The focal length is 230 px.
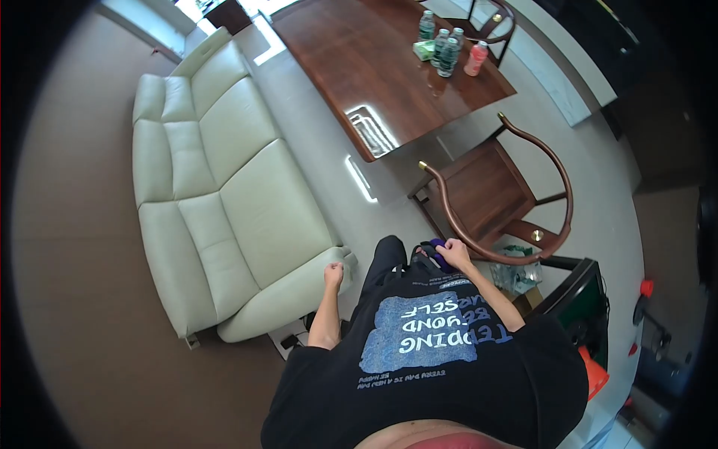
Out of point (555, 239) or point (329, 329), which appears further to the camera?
point (555, 239)

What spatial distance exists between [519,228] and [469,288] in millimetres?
876

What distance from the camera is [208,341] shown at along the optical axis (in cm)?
105.3

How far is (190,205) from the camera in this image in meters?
1.107

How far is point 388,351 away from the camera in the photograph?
0.274 metres

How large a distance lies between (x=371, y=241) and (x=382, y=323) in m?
1.241

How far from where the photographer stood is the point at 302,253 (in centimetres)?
120.7

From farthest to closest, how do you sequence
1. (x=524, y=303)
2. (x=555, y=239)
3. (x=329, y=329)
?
(x=524, y=303), (x=555, y=239), (x=329, y=329)

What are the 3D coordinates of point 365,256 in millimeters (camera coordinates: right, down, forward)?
(5, 126, 1540)

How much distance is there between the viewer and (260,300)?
1.140 metres

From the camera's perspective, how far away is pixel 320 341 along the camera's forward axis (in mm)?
457

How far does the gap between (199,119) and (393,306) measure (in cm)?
205.5

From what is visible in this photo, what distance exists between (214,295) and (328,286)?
0.759m

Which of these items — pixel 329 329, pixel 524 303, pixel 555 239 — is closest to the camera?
pixel 329 329

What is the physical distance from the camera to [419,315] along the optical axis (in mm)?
360

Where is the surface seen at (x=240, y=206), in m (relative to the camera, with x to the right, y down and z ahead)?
(-0.757, -0.191, 1.258)

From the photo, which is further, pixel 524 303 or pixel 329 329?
pixel 524 303

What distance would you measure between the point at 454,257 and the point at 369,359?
0.466m

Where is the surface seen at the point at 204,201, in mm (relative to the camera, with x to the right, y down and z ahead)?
(-1027, -231, 1203)

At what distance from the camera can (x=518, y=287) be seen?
1.199m

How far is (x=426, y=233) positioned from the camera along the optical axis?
1526 mm

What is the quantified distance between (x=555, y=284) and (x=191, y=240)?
100.80 inches
